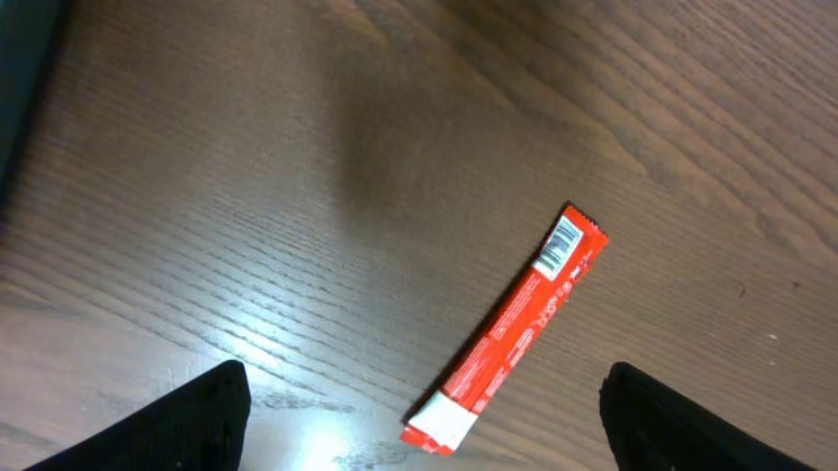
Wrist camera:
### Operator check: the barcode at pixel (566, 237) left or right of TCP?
Right.

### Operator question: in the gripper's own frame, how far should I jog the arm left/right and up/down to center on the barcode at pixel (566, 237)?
Right by 8 cm, then down by 3 cm.

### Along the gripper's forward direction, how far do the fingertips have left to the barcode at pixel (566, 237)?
14 cm.

